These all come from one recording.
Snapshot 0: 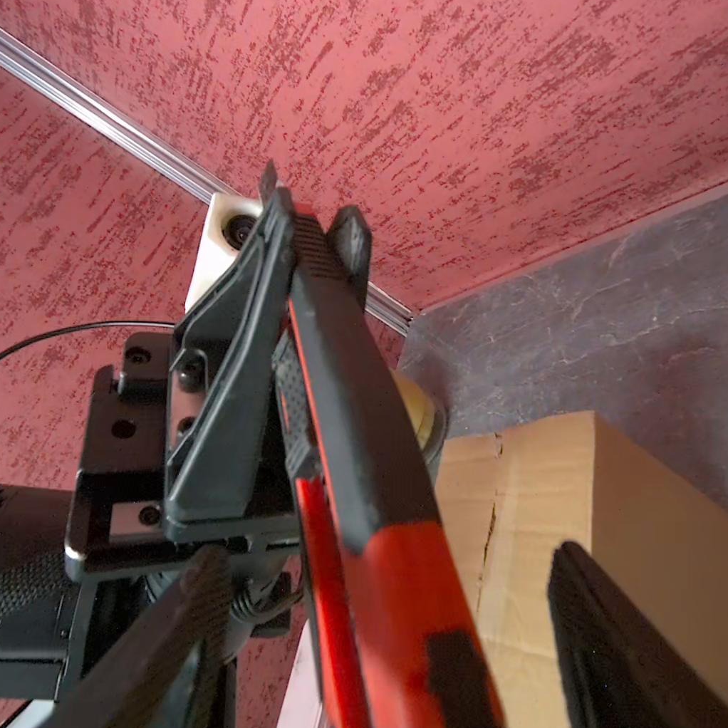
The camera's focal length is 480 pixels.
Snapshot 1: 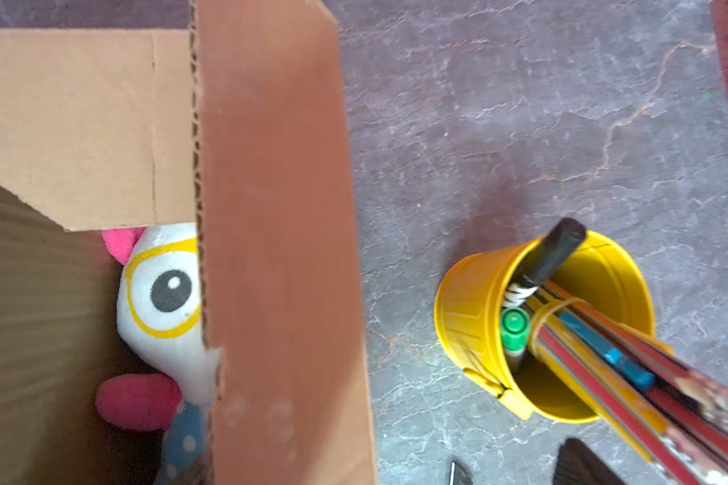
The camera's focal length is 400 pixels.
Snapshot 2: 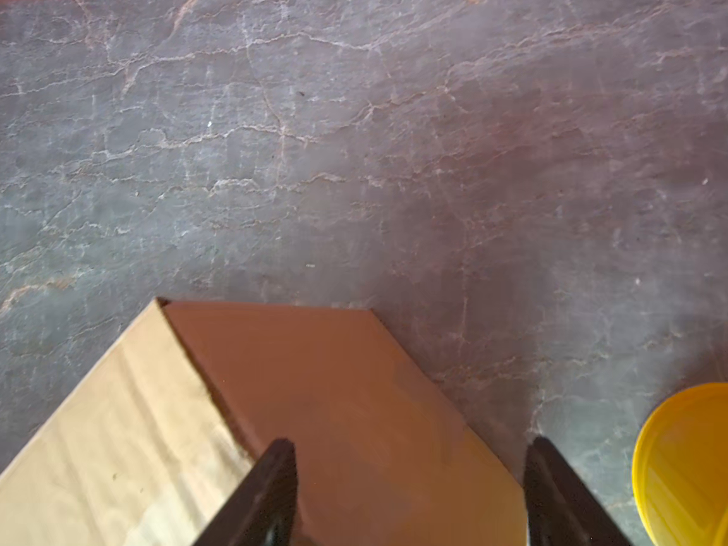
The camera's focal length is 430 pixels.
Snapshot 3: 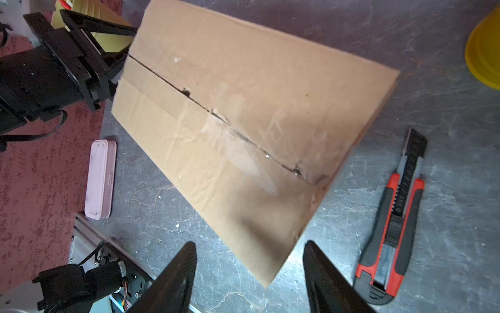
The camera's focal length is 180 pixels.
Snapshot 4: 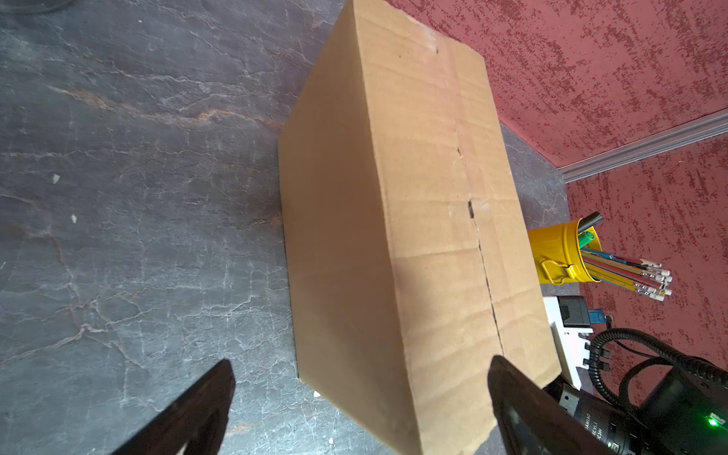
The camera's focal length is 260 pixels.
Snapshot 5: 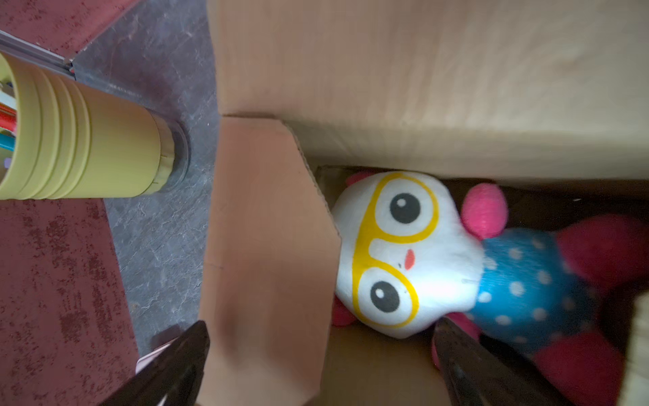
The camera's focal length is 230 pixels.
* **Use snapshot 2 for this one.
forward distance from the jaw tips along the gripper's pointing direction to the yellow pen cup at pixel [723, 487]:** 2.2 centimeters
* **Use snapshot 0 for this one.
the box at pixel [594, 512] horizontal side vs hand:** Right
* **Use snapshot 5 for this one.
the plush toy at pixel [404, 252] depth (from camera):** 15.0 centimeters
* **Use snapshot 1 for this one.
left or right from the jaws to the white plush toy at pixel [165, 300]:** Left
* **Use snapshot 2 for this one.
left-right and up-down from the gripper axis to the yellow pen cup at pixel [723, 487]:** Right: 10.1 centimeters; down: 4.1 centimeters
